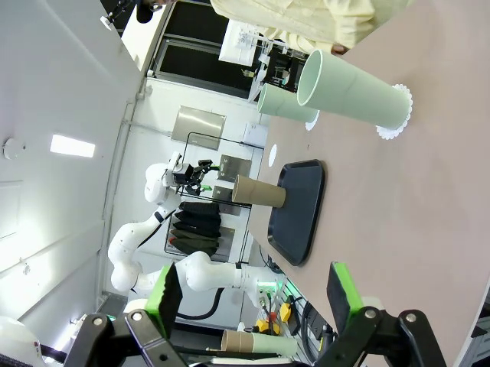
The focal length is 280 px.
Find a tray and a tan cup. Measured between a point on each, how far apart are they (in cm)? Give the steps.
Tray: pixel (299, 207), depth ~ 72.3 cm
Tan cup: pixel (259, 191), depth ~ 83.8 cm
Offset in the image plane ~ 11.1 cm
Depth offset = 83.8 - 72.3 = 11.5 cm
Distance = sqrt(offset in the image plane**2 + depth offset**2) = sqrt(11.1**2 + 11.5**2) = 16.0 cm
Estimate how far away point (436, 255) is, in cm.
26.6
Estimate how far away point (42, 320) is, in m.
2.217
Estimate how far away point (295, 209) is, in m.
0.754
